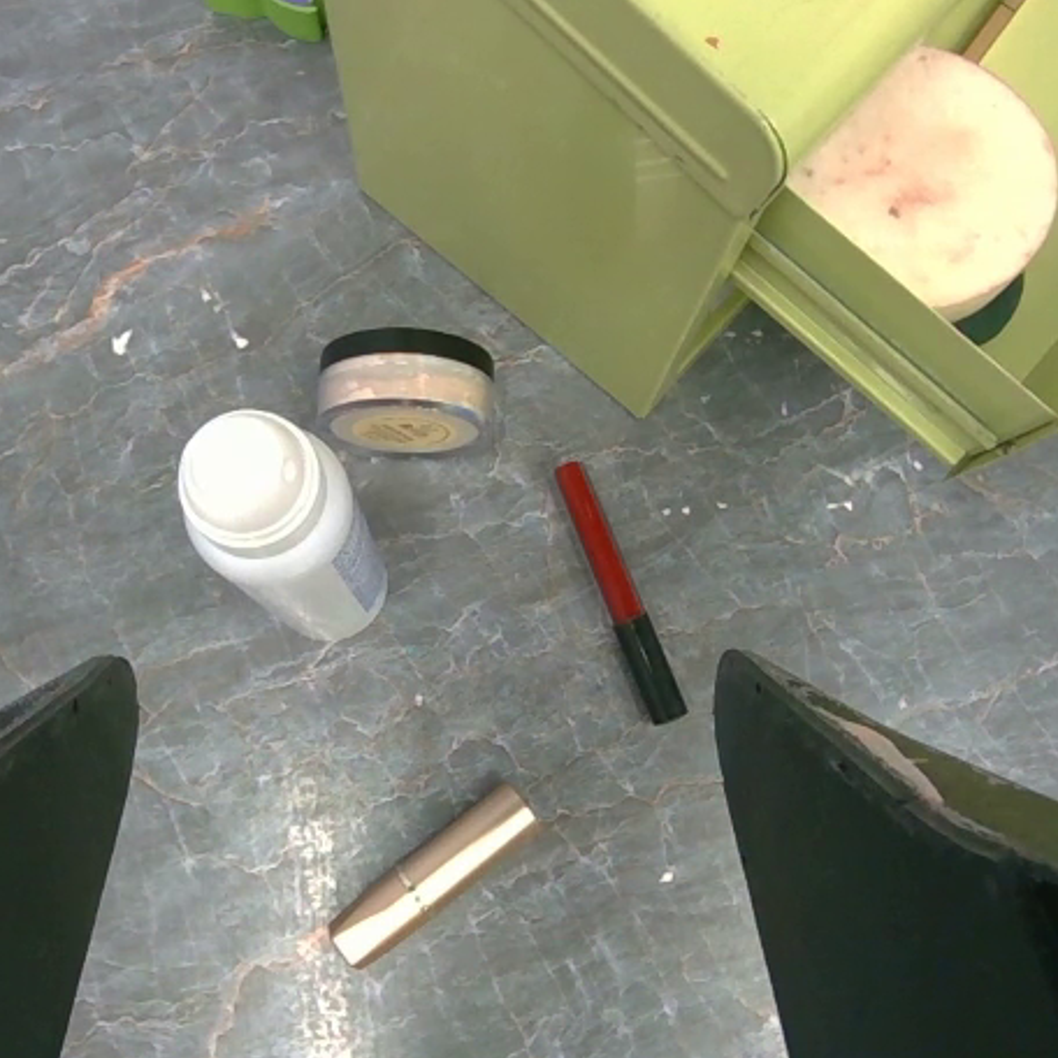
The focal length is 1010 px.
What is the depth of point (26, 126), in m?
0.420
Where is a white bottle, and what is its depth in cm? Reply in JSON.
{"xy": [284, 523], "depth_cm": 23.5}
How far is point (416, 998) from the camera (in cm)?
34.5
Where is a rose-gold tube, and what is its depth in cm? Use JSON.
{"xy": [435, 875], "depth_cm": 33.7}
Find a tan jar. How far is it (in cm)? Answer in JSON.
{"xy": [409, 393], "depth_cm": 32.7}
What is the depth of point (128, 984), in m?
0.349
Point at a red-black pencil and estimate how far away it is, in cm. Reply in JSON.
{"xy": [620, 590], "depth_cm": 36.0}
